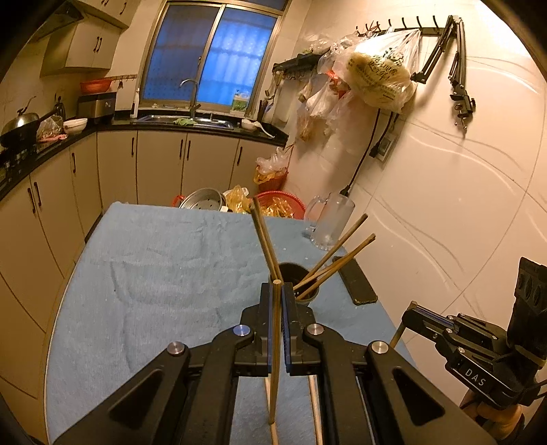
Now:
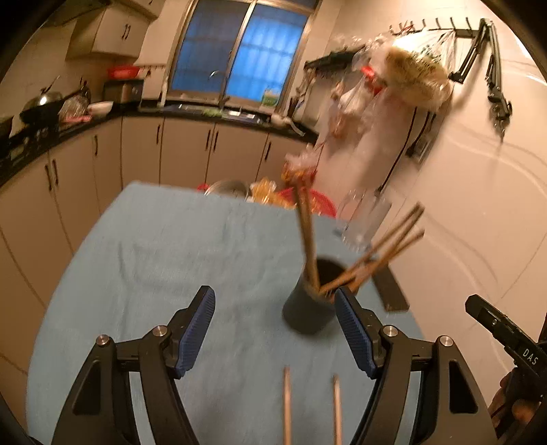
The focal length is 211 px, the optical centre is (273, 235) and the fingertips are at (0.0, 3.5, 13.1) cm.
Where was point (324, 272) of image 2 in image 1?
[289, 276]
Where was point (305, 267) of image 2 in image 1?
[270, 274]
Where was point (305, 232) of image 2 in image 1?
[264, 246]
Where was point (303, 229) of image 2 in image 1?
[264, 245]
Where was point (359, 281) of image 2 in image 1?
[320, 281]
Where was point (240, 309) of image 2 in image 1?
[221, 313]
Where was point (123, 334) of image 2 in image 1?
[125, 344]
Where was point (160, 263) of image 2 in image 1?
[149, 277]
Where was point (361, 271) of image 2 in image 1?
[323, 271]
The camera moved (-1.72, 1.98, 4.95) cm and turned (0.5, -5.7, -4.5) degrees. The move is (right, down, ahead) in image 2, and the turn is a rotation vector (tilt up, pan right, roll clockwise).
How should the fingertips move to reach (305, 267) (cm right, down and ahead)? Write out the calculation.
Same point in image 1: (270, 274)
Lens distortion: small
Corrected for the turn = (270, 274) rotated by (-0.5, 5.7, 4.5) degrees = (288, 276)
Shift in x = 288 − 305 = -17 px
Pixels from centre = 288 − 273 = 15 px
Depth = (focal length × move right − pixels from centre × move ahead) ÷ shift = (211 × (-1.72) − 15 × 4.95) ÷ (-17) = (-362.92 − 74.25) ÷ (-17) = -437.17 ÷ (-17) = 25.7 cm
Right of the camera = (x − centre x) × depth ÷ focal length = (305 − 273) × 25.7 ÷ 211 = 3.9 cm
Down from the camera = (y − centre y) × depth ÷ focal length = (267 − 235) × 25.7 ÷ 211 = 3.9 cm
Offset = (right, down, depth) − fingertips = (3.9, 3.9, 25.7) − (0.0, 3.5, 13.1) = (3.9, 0.4, 12.6) cm
Between the fingers? no
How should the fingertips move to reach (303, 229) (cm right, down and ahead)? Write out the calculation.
Same point in image 1: (264, 245)
Lens distortion: small
Corrected for the turn = (264, 245) rotated by (-0.5, 5.7, 4.5) degrees = (284, 247)
Shift in x = 284 − 303 = -19 px
Pixels from centre = 284 − 273 = 11 px
Depth = (focal length × move right − pixels from centre × move ahead) ÷ shift = (211 × (-1.72) − 11 × 4.95) ÷ (-19) = (-362.92 − 54.45) ÷ (-19) = -417.37 ÷ (-19) = 22.0 cm
Right of the camera = (x − centre x) × depth ÷ focal length = (303 − 273) × 22.0 ÷ 211 = 3.1 cm
Down from the camera = (y − centre y) × depth ÷ focal length = (229 − 235) × 22.0 ÷ 211 = -0.6 cm
Offset = (right, down, depth) − fingertips = (3.1, -0.6, 22.0) − (0.0, 3.5, 13.1) = (3.1, -4.1, 8.9) cm
Between the fingers? no
